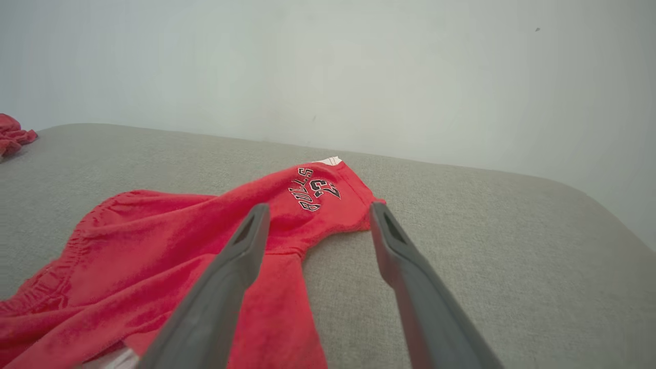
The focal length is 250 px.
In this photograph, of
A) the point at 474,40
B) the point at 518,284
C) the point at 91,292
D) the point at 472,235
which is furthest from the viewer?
the point at 474,40

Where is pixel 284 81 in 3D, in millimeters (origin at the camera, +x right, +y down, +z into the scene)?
(-95, -262, 531)

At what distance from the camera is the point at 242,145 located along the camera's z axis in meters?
0.412

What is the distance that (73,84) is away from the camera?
25.45 inches

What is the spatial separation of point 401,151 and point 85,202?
53.4 cm

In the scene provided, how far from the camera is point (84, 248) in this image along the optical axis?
172mm

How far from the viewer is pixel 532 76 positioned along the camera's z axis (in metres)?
0.433

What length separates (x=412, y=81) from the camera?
480 millimetres

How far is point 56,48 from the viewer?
1.964 ft

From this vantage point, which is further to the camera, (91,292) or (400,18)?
(400,18)

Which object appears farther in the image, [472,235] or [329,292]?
[472,235]

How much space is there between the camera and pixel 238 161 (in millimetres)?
359

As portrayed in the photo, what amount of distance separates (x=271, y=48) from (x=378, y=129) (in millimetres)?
275

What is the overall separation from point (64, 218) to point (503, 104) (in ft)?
2.229

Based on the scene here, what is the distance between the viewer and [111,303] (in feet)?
0.488

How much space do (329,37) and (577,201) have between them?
486mm

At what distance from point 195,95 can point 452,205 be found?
2.005ft

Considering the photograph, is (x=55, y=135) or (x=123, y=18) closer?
(x=55, y=135)

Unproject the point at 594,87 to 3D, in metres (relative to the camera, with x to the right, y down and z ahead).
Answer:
(0.473, -0.208, 0.417)

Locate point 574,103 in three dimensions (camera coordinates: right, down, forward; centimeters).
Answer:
(45.1, -18.4, 43.8)

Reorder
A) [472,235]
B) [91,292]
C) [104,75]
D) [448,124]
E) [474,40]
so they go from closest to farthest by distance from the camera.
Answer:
[91,292]
[472,235]
[474,40]
[448,124]
[104,75]

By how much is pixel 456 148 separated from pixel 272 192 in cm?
44.2

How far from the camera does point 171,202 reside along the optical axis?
0.207 meters
